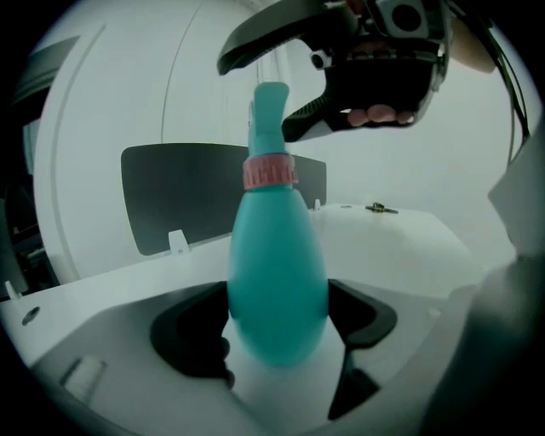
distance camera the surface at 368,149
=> 0.613 metres
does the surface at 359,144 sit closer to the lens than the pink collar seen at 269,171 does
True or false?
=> False
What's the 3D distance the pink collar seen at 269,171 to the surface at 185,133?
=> 0.576 metres
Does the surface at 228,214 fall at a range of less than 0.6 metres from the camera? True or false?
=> True
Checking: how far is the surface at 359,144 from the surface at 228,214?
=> 0.835 metres
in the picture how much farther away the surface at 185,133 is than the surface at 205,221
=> 0.107 metres
